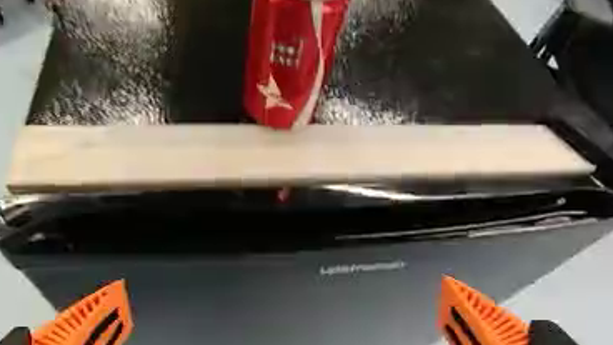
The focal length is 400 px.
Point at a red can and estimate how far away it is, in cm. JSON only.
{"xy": [294, 55], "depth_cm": 24.5}
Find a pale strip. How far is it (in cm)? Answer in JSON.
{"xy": [452, 155], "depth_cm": 31.1}
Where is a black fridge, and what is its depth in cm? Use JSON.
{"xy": [254, 312], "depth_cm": 35.7}
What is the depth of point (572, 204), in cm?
31.6
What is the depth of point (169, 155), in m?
0.27
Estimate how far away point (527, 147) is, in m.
0.33
